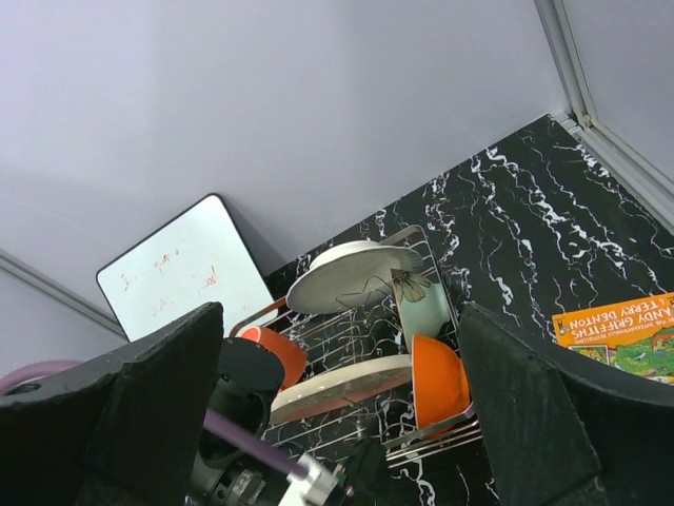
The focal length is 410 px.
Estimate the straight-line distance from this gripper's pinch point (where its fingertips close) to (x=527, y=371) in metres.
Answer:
0.072

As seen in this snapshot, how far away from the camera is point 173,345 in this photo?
4.15 inches

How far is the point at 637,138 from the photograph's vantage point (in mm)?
620

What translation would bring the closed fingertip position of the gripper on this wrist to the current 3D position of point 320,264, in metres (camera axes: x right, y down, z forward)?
(-0.026, -0.011, 0.404)

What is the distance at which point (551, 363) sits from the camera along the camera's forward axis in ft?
0.284

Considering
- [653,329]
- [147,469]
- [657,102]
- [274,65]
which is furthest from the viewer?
[274,65]

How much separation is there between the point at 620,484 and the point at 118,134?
0.885 meters

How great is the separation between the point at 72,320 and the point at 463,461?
3.266 feet

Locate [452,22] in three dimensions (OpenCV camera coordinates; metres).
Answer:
(0.181, -0.383, 0.667)

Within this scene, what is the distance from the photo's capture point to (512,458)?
10.0cm

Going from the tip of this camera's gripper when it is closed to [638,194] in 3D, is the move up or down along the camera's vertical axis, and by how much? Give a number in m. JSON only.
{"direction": "up", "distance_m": 0.106}

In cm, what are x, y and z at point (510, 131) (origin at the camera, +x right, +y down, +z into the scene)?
(33.0, -24.7, 80.2)

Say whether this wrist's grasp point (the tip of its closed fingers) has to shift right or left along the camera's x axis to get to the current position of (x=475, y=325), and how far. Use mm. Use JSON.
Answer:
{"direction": "right", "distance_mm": 43}

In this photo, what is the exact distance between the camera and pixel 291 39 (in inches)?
26.49

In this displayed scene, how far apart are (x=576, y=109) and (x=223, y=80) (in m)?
0.638

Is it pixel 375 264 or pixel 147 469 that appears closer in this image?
pixel 147 469

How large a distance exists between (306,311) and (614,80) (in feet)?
1.869

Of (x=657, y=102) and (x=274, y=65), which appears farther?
(x=274, y=65)

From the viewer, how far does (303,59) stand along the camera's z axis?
2.281ft

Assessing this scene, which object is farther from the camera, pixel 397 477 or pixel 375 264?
pixel 375 264

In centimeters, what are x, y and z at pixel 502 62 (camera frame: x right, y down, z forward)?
(28.2, -34.0, 71.4)

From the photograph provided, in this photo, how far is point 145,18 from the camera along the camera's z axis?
2.109 feet

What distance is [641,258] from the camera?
1.651 ft

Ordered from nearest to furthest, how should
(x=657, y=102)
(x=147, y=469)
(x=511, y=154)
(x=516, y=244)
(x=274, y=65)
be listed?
(x=147, y=469) < (x=657, y=102) < (x=516, y=244) < (x=274, y=65) < (x=511, y=154)

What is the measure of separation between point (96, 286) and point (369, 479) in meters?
0.989

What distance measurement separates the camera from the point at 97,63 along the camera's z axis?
683 mm

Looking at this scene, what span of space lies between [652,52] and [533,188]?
0.249 metres
